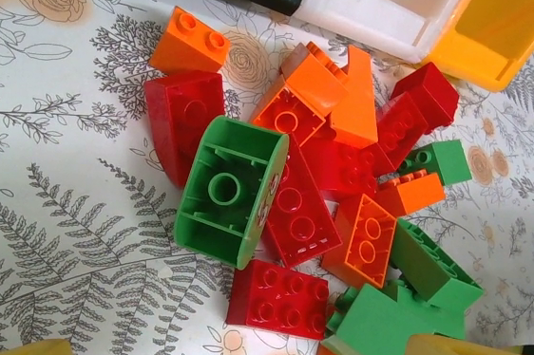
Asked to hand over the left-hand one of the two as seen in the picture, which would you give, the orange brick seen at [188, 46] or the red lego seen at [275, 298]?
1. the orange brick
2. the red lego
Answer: 1
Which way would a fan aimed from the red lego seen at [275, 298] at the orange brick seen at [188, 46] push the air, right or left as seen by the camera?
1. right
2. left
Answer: 2
